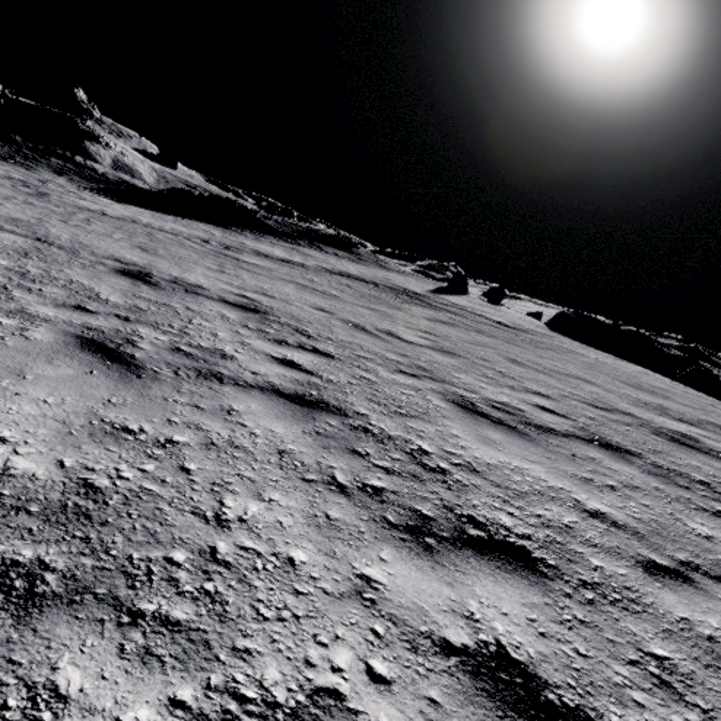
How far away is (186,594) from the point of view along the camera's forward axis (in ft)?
5.71

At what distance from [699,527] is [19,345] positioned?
19.6 ft

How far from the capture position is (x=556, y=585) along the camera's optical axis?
2548 millimetres

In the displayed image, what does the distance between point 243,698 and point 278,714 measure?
0.12m

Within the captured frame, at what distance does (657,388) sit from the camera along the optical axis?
45.3 ft

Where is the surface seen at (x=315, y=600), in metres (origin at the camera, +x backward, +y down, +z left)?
(-1.91, 1.03, 0.19)

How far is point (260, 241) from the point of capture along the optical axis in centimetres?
2852

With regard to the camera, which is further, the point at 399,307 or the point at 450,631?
the point at 399,307

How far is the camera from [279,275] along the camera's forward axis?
49.2ft

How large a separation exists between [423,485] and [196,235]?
65.0 feet

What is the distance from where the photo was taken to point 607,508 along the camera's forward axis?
155 inches

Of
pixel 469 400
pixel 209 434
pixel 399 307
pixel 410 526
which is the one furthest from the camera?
pixel 399 307

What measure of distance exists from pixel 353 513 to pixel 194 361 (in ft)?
8.40

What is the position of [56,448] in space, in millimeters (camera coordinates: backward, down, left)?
(-2439, 475, 1617)

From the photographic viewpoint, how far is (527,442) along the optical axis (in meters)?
5.15

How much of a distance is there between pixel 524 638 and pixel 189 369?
3.39 meters

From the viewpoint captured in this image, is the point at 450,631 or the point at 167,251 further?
the point at 167,251

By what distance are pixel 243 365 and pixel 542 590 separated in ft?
11.3

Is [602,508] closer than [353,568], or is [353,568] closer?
[353,568]

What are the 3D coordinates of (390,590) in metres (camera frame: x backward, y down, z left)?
(-2.11, 1.08, -0.14)

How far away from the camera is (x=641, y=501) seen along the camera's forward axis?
4369 millimetres

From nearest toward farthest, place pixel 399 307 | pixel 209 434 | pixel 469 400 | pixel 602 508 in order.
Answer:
pixel 209 434, pixel 602 508, pixel 469 400, pixel 399 307

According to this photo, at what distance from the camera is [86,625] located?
1494 mm
